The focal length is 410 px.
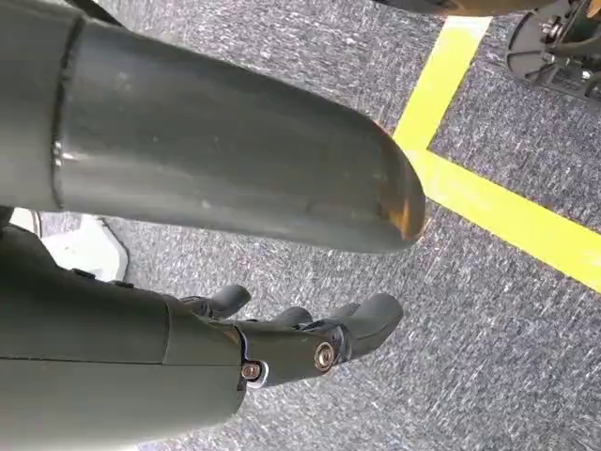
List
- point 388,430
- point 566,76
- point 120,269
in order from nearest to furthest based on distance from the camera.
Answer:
point 566,76, point 388,430, point 120,269

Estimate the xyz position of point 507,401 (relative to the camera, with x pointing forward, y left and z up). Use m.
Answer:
(0.623, -0.317, -0.270)

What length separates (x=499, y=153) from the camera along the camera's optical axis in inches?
23.27

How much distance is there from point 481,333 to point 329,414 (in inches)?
15.24

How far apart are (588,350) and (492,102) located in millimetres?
365

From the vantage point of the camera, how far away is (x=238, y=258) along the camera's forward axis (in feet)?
3.133

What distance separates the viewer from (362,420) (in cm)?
79.9

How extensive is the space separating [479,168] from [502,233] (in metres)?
0.101

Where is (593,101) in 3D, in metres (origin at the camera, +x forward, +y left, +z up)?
(0.502, -0.359, 0.152)

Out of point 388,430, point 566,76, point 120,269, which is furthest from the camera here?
point 120,269

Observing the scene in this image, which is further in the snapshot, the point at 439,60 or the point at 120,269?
the point at 120,269

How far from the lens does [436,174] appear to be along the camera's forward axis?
25.49 inches

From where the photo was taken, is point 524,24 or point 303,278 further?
point 303,278

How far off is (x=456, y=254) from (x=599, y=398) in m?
0.263

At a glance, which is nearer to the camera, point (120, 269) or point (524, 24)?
point (524, 24)

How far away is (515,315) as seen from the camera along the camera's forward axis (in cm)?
60.2

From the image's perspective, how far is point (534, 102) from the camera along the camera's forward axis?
55.6 centimetres

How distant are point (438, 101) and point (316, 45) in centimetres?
26.5

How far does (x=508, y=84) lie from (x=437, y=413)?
1.772 feet

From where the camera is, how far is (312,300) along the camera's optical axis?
32.98 inches

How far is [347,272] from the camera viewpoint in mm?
775

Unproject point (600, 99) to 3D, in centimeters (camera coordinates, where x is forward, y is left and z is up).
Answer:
(49.8, -36.4, 15.4)

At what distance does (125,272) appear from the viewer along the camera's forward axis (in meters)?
1.296
